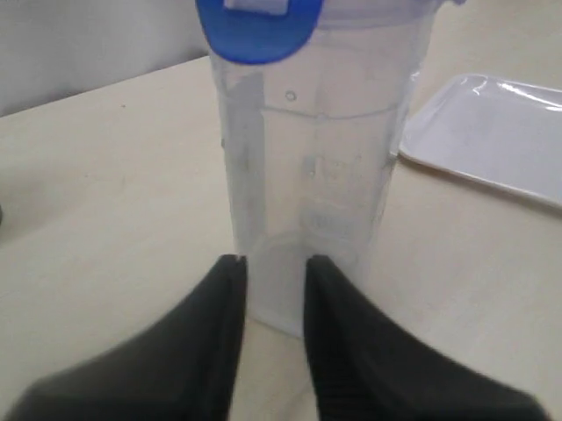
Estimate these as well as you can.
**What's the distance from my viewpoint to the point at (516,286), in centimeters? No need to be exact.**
Looks like 24 centimeters.

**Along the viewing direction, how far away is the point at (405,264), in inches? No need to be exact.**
Around 10 inches.

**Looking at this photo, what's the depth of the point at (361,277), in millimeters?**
244 millimeters.

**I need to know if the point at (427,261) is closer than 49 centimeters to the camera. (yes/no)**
Yes.

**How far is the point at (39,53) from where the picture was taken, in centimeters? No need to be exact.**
41 centimeters from the camera.

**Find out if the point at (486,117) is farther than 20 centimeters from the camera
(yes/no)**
Yes.

